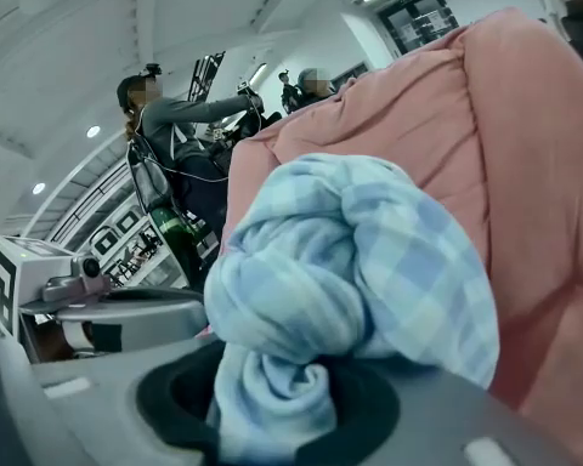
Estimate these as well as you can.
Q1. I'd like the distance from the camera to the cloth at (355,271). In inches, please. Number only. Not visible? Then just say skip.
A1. 3.2

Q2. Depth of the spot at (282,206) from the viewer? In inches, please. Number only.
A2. 3.0

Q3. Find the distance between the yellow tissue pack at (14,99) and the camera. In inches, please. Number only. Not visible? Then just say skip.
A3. skip

